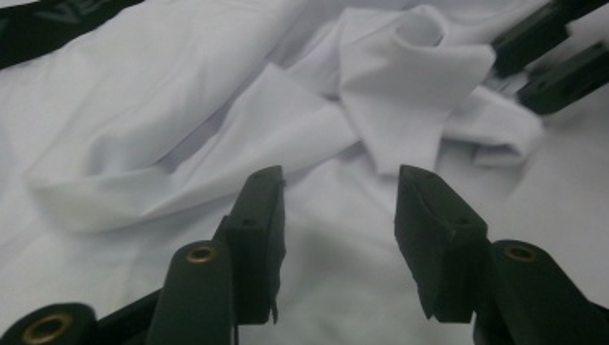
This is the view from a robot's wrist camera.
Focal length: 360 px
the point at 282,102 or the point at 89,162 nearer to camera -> The point at 89,162
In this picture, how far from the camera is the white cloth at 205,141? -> About 183 millimetres
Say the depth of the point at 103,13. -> About 214 millimetres
